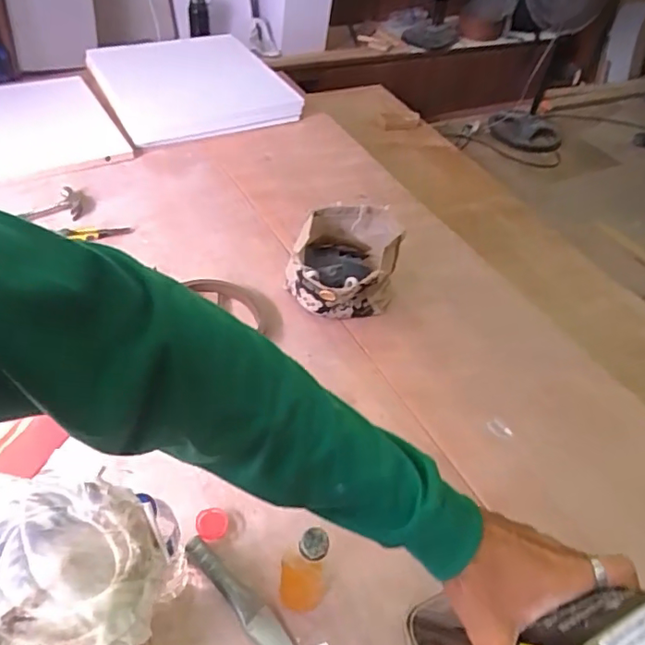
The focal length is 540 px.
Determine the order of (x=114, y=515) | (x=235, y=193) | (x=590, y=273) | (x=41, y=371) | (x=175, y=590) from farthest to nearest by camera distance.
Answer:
1. (x=590, y=273)
2. (x=235, y=193)
3. (x=175, y=590)
4. (x=114, y=515)
5. (x=41, y=371)

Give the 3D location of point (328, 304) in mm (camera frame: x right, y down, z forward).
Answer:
(11, -33, 975)

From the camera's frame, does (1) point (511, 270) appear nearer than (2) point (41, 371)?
No

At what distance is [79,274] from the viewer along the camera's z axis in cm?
25.1

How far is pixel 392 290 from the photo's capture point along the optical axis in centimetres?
109.9

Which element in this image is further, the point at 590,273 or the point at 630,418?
the point at 590,273

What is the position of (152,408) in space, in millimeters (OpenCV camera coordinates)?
(-90, 46, 285)

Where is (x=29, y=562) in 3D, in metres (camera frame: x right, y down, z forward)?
(-0.235, 0.192, 0.432)

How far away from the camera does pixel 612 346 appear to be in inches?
60.25

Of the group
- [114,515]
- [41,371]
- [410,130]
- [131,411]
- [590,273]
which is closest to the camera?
[41,371]

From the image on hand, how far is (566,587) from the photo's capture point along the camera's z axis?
337 millimetres

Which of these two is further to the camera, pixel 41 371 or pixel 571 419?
pixel 571 419

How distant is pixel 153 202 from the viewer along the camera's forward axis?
133.5 centimetres

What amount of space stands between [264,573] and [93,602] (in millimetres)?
301

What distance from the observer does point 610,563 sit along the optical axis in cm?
34.5

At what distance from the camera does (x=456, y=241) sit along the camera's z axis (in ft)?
4.01

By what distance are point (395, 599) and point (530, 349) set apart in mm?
572

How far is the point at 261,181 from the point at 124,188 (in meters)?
0.34

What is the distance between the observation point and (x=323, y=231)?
1068 millimetres

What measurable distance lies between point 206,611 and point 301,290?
534mm

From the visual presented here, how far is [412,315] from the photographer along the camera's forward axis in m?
1.09

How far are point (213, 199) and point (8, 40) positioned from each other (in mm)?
1279

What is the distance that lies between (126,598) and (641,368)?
1.47 meters
